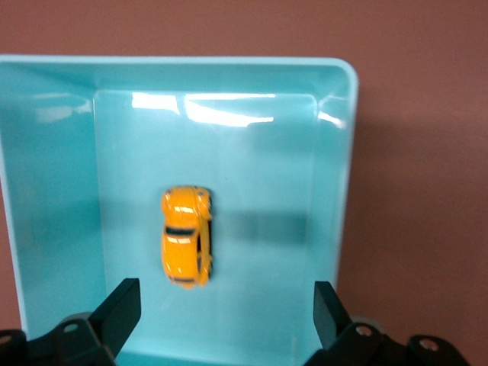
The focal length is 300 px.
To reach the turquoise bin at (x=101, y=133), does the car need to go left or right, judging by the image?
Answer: Left
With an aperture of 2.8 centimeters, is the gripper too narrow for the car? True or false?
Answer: True
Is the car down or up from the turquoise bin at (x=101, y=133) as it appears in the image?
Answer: Down
